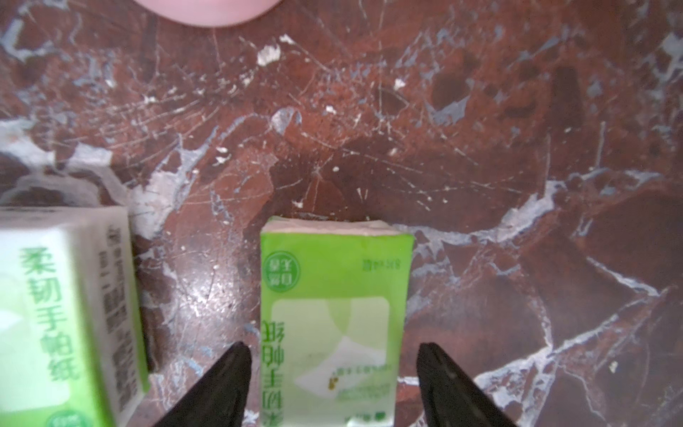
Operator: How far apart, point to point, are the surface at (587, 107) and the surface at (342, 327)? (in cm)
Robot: Close to 14.4 cm.
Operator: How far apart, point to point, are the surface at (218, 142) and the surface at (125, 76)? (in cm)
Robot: Close to 3.7 cm.
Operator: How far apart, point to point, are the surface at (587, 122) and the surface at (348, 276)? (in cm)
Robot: Close to 13.3 cm.
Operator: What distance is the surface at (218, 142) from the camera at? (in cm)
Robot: It's roughly 9.4 cm from the lens.
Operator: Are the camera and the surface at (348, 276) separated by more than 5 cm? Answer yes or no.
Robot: yes
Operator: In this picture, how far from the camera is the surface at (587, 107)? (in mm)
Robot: Close to 111 mm.
